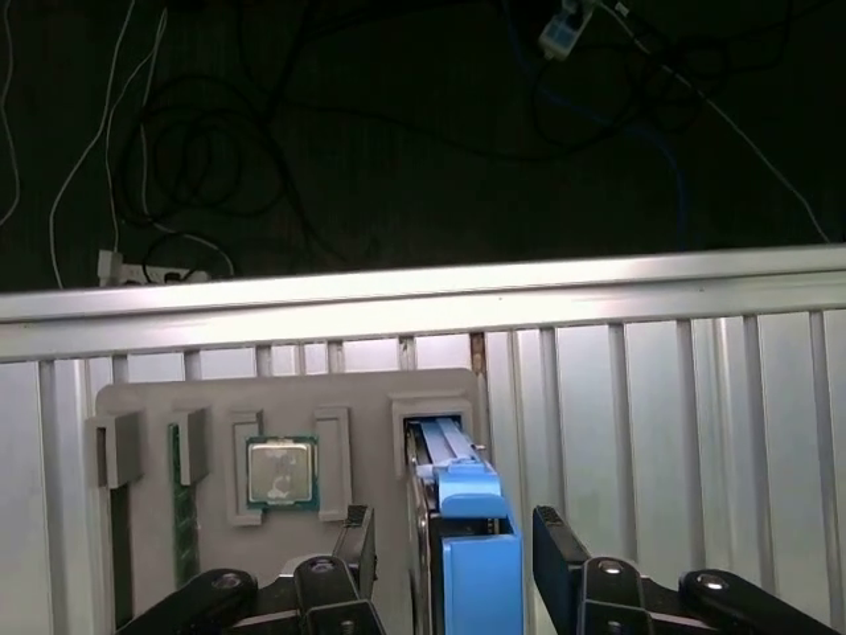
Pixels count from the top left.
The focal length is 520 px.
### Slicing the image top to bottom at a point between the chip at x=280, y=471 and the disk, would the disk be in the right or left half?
right

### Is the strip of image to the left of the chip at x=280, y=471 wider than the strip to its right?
no

